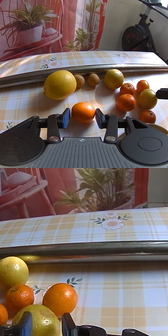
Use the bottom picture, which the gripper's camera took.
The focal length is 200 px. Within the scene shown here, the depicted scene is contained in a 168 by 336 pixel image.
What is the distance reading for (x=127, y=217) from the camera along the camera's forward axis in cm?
35.0

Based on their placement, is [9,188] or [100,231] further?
[9,188]

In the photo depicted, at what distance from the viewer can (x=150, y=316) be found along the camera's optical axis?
0.648 ft

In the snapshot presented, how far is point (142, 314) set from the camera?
0.20 m

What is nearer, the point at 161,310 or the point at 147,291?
the point at 161,310

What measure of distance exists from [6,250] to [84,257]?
0.11 m

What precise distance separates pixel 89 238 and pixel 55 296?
137 millimetres

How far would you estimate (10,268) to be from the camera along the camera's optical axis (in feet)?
0.76

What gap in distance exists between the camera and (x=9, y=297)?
210mm

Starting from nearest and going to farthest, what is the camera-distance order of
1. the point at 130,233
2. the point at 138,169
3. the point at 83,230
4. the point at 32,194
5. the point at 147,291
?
1. the point at 147,291
2. the point at 130,233
3. the point at 83,230
4. the point at 32,194
5. the point at 138,169

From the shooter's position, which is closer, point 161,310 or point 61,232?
point 161,310

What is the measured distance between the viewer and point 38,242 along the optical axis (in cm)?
32.7

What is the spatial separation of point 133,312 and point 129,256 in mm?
74

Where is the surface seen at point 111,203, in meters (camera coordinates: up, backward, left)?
(0.207, -0.840, -0.122)

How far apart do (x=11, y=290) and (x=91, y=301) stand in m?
0.09

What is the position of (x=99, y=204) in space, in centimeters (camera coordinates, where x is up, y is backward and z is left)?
(19.7, -82.3, -6.7)

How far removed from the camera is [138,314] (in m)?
0.20

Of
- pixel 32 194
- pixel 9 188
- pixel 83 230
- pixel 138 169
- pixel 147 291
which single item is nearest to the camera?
pixel 147 291

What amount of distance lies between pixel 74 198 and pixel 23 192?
0.21m

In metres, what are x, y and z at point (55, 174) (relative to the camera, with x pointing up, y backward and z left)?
(0.278, -0.672, 0.094)

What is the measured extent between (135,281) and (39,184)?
54.6 cm

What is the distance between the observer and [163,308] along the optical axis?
20.2 centimetres

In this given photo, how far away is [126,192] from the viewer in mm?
845
